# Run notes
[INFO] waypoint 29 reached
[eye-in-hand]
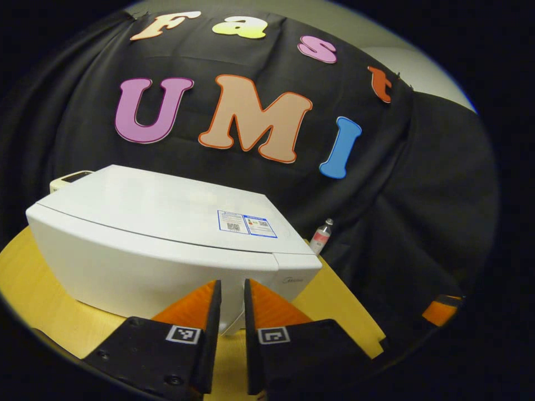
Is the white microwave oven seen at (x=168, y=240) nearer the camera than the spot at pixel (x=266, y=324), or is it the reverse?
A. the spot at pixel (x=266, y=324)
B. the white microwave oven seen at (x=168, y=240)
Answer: A
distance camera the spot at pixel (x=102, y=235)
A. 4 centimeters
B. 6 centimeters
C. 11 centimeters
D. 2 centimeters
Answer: C
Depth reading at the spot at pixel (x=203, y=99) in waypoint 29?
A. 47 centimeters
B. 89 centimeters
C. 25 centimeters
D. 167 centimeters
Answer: A
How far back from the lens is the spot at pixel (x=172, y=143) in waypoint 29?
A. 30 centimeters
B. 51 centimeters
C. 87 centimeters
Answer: B
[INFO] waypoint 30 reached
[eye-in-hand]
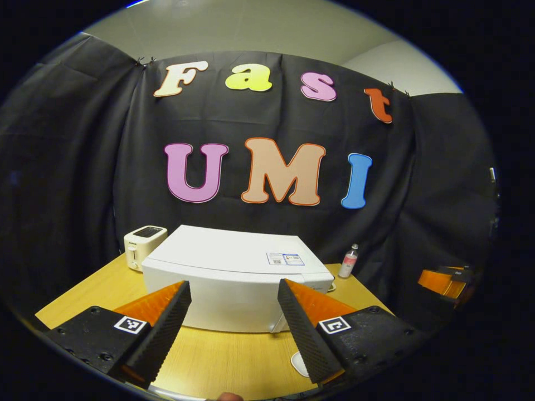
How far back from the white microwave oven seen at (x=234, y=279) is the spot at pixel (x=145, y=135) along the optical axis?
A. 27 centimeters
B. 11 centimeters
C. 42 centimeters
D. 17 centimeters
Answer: C
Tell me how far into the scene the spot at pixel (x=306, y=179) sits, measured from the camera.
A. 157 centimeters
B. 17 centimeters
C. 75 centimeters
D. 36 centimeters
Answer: C
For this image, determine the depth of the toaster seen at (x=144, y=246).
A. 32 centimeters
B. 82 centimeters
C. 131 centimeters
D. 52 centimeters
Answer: D
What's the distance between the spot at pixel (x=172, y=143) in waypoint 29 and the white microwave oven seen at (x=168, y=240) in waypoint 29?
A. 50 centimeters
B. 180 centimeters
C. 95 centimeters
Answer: A
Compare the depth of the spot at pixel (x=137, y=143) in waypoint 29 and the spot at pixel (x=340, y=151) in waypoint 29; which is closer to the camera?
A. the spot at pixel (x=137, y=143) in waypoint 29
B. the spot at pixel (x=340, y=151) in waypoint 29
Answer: A
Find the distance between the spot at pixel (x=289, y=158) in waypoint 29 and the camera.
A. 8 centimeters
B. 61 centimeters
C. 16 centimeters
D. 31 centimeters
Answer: B
